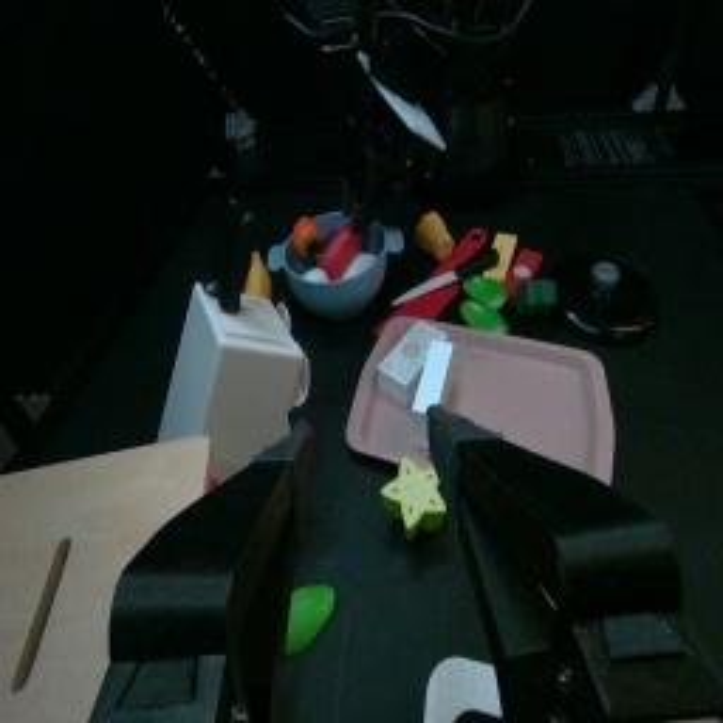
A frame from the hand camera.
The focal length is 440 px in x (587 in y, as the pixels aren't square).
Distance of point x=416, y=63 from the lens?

43.7 cm

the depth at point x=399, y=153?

45.9 cm

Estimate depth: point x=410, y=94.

45.2 cm

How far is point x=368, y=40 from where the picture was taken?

42.4 cm

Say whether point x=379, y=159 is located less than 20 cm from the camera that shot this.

no

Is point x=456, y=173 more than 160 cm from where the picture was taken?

no

